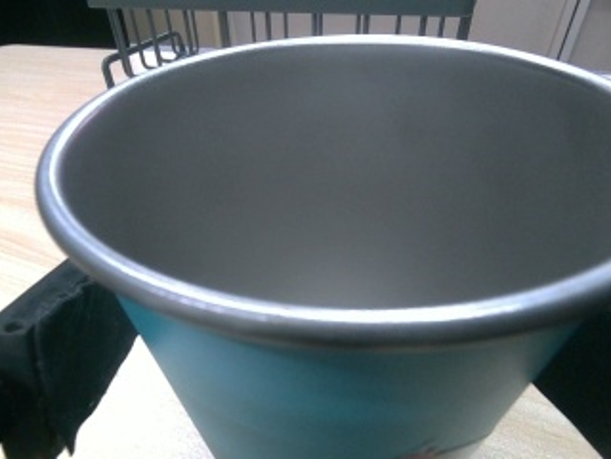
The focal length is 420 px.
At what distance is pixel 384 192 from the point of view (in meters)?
0.10

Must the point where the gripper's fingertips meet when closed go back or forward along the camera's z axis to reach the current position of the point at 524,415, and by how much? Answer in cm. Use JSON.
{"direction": "forward", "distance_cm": 3.1}

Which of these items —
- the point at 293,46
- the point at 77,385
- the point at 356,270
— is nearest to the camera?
the point at 77,385

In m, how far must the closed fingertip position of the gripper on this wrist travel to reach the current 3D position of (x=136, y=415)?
0.09

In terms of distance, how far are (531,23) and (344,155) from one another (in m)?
1.58

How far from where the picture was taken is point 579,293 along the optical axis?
0.04m

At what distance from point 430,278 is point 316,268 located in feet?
0.10

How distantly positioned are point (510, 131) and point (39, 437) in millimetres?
96

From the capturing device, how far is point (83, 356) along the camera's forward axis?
6.6 centimetres

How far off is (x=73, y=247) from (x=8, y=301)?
185mm

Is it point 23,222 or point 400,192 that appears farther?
point 23,222

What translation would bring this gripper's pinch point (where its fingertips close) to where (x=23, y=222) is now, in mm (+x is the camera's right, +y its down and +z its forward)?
(-168, -10, 122)

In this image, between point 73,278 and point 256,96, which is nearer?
point 73,278

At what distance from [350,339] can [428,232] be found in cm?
6.9

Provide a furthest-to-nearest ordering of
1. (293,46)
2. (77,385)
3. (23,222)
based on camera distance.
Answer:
1. (23,222)
2. (293,46)
3. (77,385)

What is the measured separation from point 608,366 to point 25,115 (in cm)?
44.6

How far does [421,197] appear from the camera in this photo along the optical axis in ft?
0.32

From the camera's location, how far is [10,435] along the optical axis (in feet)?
0.19

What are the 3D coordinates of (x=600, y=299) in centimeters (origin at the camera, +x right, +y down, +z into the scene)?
(2.6, 0.6, 3.9)

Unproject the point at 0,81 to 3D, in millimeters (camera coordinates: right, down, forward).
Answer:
(-350, -170, 448)

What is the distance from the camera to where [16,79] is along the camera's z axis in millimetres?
451

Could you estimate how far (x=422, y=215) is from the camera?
99 mm

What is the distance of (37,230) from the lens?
228 mm

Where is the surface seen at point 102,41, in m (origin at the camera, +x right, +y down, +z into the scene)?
(-0.664, -0.615, 1.302)

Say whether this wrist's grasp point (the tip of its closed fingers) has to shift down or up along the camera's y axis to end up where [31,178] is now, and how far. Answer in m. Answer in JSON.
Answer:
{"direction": "up", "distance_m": 0.042}

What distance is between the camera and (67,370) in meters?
0.06

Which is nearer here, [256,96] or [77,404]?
[77,404]
